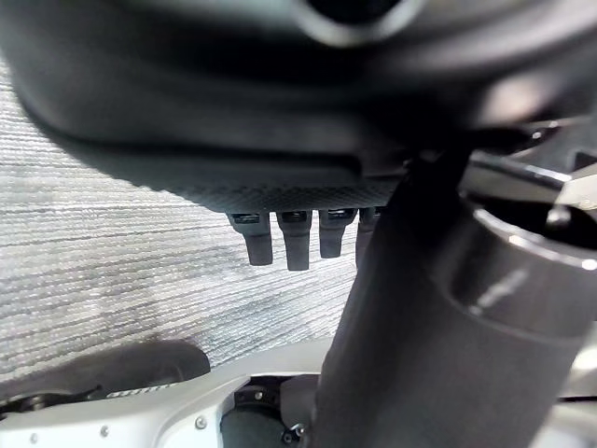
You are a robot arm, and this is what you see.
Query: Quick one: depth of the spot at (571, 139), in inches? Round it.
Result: 2 inches
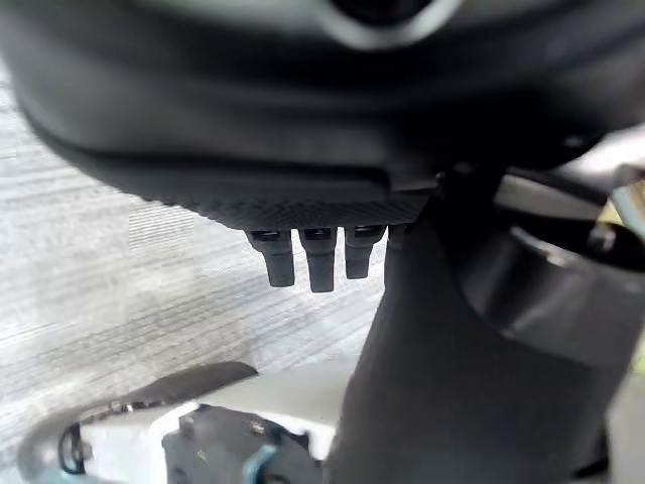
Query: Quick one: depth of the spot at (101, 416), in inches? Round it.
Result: 10 inches
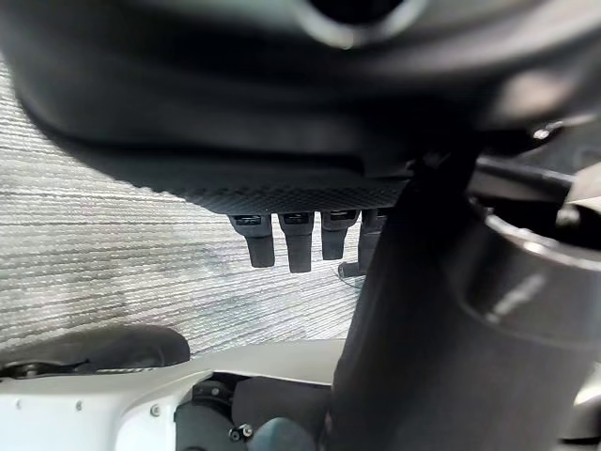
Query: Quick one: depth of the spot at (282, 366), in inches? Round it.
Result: 6 inches
